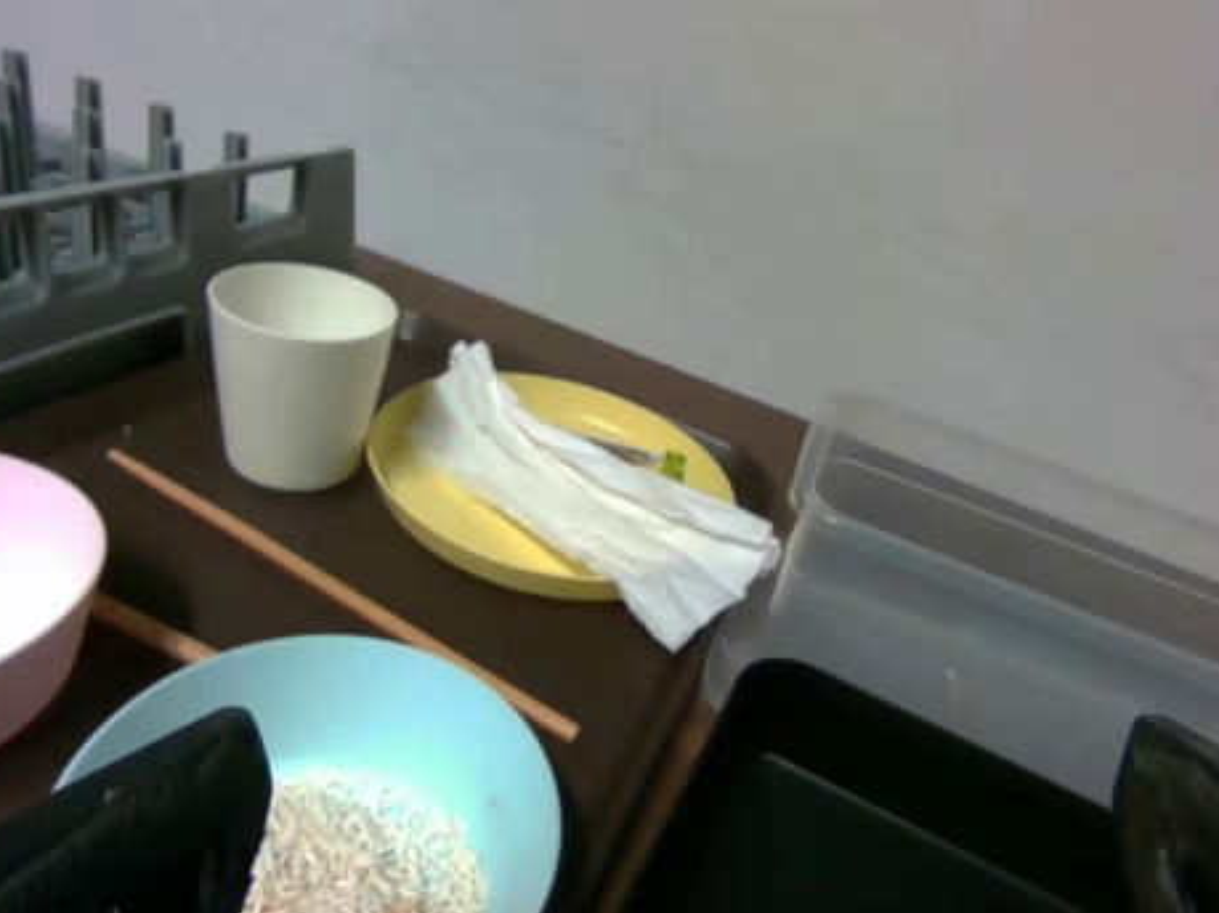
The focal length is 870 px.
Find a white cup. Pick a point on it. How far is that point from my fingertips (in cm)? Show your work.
Where the fingertips would meet: at (678, 790), depth ≈ 9.5 cm
White cup: at (320, 383), depth ≈ 35.4 cm
Forward = object depth - fingertip depth = 35.4 - 9.5 = 25.9 cm
Right of the fingertips ≈ -14.8 cm
Down from the fingertips ≈ -7.2 cm
Total distance = sqrt(forward^2 + right^2 + down^2) = sqrt(25.9^2 + (-14.8)^2 + (-7.2)^2) = 30.7 cm
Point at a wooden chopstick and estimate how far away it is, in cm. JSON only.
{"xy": [219, 518], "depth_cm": 35.8}
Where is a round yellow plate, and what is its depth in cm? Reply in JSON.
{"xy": [460, 529], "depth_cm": 39.8}
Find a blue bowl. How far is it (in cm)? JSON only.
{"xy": [359, 704], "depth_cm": 26.7}
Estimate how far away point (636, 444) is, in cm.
50.5
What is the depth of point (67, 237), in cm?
37.9
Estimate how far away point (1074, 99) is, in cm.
50.2
